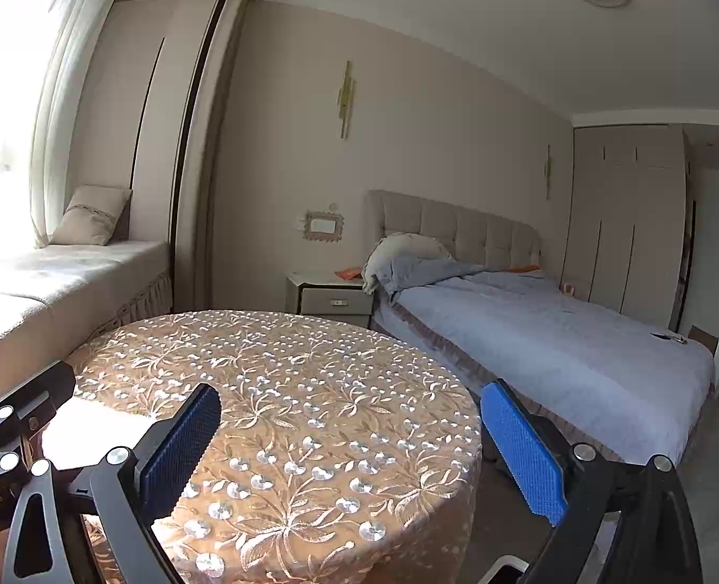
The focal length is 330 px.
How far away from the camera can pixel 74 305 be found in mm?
460

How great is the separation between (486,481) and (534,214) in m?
2.75

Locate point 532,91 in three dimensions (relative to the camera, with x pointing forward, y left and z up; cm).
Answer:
(259.3, -185.2, 213.4)

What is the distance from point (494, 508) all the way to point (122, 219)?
202.4 centimetres

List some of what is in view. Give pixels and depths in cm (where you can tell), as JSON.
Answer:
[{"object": "wardrobe", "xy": [626, 226]}, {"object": "white nightstand", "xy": [331, 294], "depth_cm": 184.1}]

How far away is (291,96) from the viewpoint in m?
1.83

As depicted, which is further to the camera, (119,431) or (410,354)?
(410,354)

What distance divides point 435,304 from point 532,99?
8.993 ft

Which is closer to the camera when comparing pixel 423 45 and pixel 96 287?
pixel 96 287

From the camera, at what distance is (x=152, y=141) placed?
1.28 m

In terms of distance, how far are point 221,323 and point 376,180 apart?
176.1 cm

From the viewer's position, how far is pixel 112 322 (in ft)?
2.13

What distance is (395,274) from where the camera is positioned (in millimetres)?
1824

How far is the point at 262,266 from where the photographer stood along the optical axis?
204.5 cm

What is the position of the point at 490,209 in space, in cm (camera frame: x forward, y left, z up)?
(263.7, -115.6, 72.6)

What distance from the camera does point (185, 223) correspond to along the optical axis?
1.40m

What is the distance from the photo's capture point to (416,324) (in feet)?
5.17

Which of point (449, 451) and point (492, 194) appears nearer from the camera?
point (449, 451)
